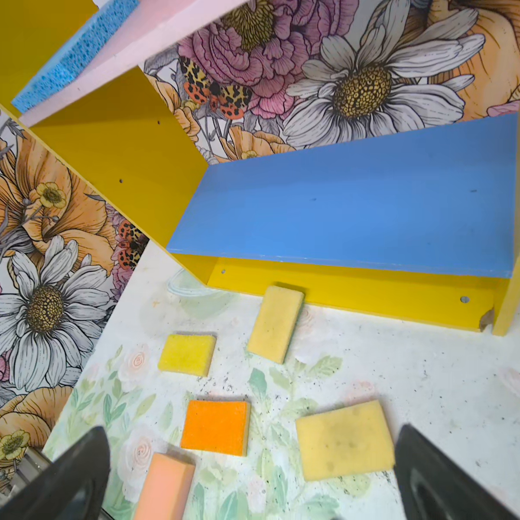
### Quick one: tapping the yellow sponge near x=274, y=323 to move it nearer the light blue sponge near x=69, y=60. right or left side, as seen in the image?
Right

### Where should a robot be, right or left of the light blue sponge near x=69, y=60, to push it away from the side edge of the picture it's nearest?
Left

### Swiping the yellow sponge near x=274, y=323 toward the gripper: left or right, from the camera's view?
Left

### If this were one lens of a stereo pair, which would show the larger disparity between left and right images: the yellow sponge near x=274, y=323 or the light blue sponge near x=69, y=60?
The light blue sponge

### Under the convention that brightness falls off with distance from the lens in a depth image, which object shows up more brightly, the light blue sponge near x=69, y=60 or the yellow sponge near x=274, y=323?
The light blue sponge

